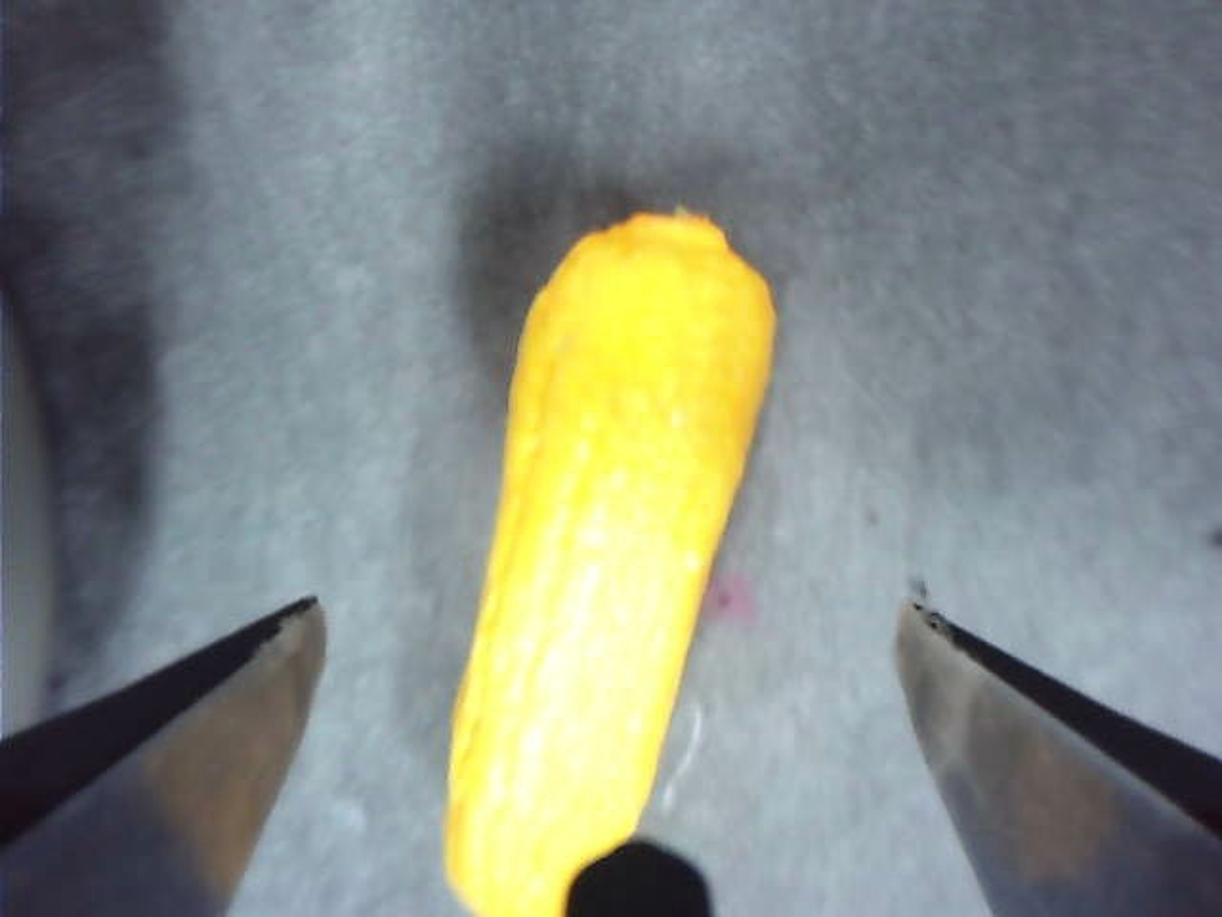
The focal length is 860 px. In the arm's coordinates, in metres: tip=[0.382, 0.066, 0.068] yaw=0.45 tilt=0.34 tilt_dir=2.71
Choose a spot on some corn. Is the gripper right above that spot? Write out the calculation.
Corn: at (631, 478)
Spot straight below the gripper: (653, 629)
Gap right in the picture ≈ -0.003 m
Gap up in the picture ≈ 0.025 m
Picture right, in the arm's axes = (cos(yaw), sin(yaw)) = (cos(0.45), sin(0.45)) = (0.900, 0.435)
Picture up, in the arm's axes = (-sin(yaw), cos(yaw)) = (-0.435, 0.900)
Move = gap right × picture right + gap up × picture up = -0.003 × (0.900, 0.435) + 0.025 × (-0.435, 0.900) = (-0.014, 0.021) m
Goal = tip + move = (0.382, 0.066) + (-0.014, 0.021) = (0.368, 0.087) m
Distance to move = √((-0.014)² + 0.021²) = 0.025 m
Lined up (within 0.02 m)? 0.025 ≥ 0.02, so no
